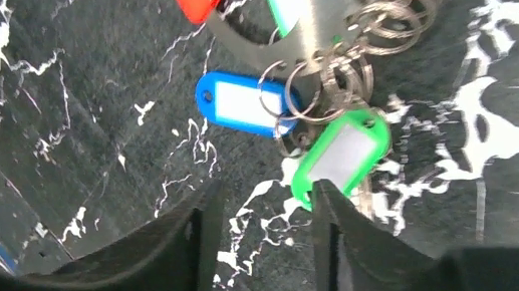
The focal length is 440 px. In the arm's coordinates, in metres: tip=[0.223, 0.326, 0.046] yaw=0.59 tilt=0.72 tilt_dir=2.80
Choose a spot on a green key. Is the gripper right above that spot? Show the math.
Green key: at (350, 147)
Where the gripper would land: (299, 161)
Error right in the image ≈ 0.022 m
Error up in the image ≈ 0.011 m
Image right, in the arm's axes = (cos(yaw), sin(yaw)) = (cos(0.59), sin(0.59)) = (0.831, 0.556)
Image up, in the arm's axes = (-sin(yaw), cos(yaw)) = (-0.556, 0.831)
Move = error right × image right + error up × image up = 0.022 × (0.831, 0.556) + 0.011 × (-0.556, 0.831) = (0.012, 0.021) m
Target = tip + move = (0.223, 0.326) + (0.012, 0.021) = (0.235, 0.347) m
Distance to move = √(0.012² + 0.021²) = 0.024 m
Lined up (within 0.02 m)? 0.024 ≥ 0.02, so no
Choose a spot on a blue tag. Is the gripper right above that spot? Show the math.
Blue tag: at (232, 108)
Where the gripper would land: (299, 161)
Error right in the image ≈ -0.030 m
Error up in the image ≈ 0.019 m
Image right, in the arm's axes = (cos(yaw), sin(yaw)) = (cos(0.59), sin(0.59)) = (0.831, 0.556)
Image up, in the arm's axes = (-sin(yaw), cos(yaw)) = (-0.556, 0.831)
Move = error right × image right + error up × image up = -0.030 × (0.831, 0.556) + 0.019 × (-0.556, 0.831) = (-0.035, -0.001) m
Target = tip + move = (0.223, 0.326) + (-0.035, -0.001) = (0.188, 0.325) m
Distance to move = √((-0.035)² + (-0.001)²) = 0.035 m
Lined up (within 0.02 m)? 0.035 ≥ 0.02, so no
